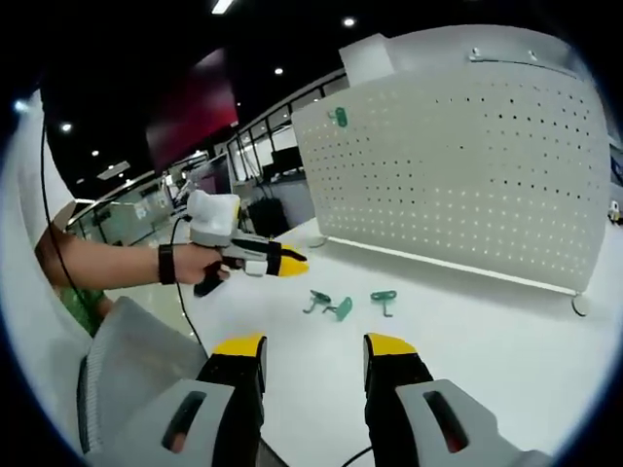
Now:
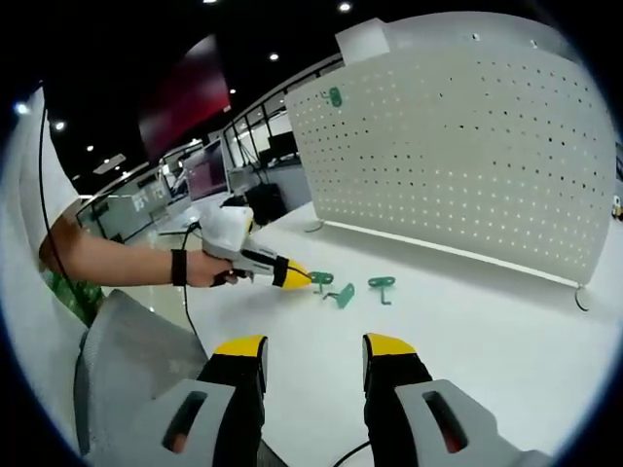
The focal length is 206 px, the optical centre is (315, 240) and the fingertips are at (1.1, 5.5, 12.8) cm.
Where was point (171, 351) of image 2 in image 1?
[174, 357]
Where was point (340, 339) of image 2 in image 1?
[340, 350]
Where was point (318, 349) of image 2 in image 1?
[319, 359]
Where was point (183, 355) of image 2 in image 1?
[186, 361]
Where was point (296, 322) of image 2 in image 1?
[297, 333]
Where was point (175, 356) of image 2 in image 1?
[178, 362]
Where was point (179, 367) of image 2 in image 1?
[182, 371]
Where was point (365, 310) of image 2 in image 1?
[366, 323]
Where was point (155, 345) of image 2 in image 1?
[158, 351]
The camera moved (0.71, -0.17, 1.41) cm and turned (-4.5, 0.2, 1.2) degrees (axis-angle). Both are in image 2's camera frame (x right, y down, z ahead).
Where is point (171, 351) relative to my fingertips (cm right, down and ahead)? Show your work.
Match in image 1: (174, 357)
Lens distortion: too large to triangulate
Depth by eye ≈ 21.9 cm
Right of the camera ≈ -21.5 cm
Down from the camera ≈ 16.7 cm
From the fingertips = (right, down, depth) − fingertips = (-21.5, 16.7, 21.9) − (1.1, 5.5, 12.8) = (-22.6, 11.2, 9.1) cm
Between the fingers? no
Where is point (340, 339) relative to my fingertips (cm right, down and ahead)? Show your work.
Match in image 1: (340, 350)
Lens distortion: too large to triangulate
Depth by eye ≈ 25.4 cm
Right of the camera ≈ 3.4 cm
Down from the camera ≈ 13.3 cm
From the fingertips = (right, down, depth) − fingertips = (3.4, 13.3, 25.4) − (1.1, 5.5, 12.8) = (2.3, 7.8, 12.6) cm
Between the fingers? no
